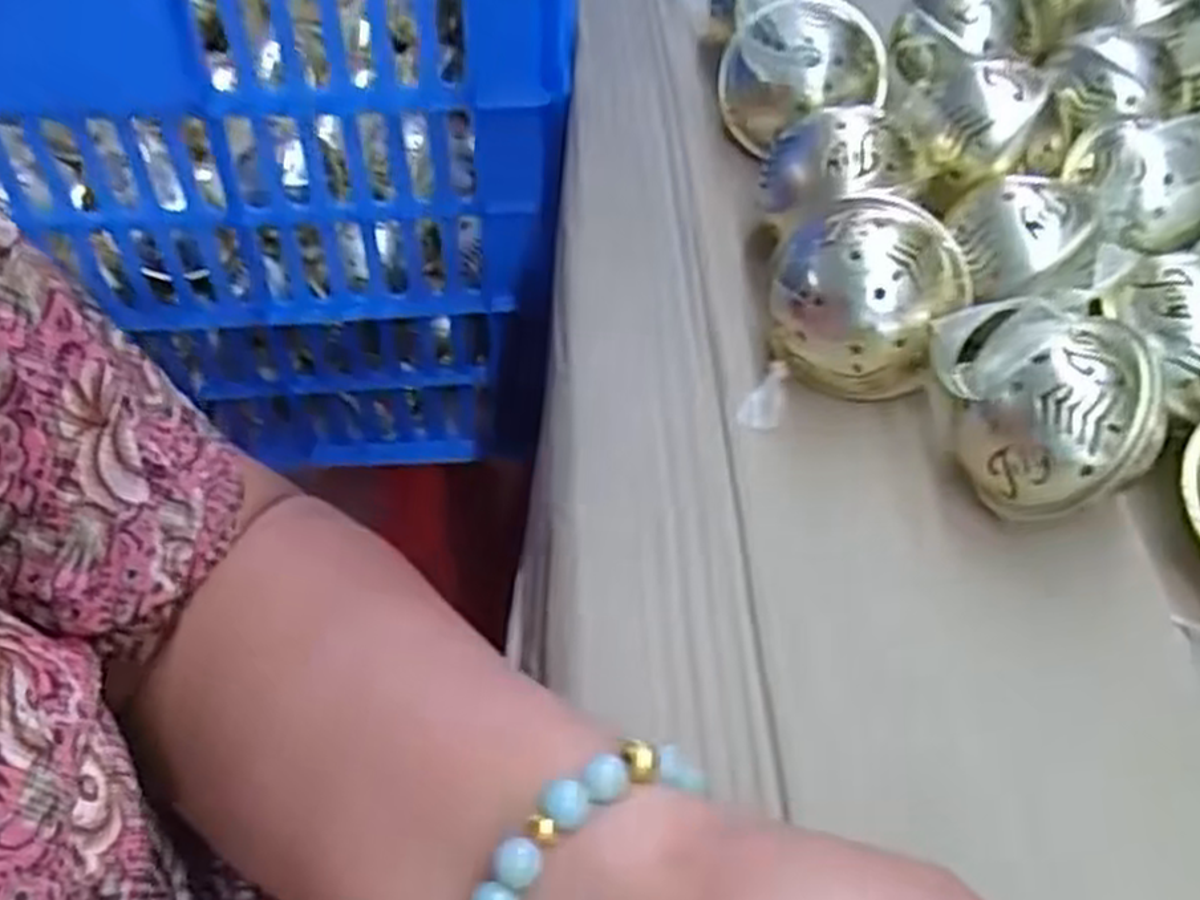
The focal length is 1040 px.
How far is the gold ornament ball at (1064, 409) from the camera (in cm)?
29.7
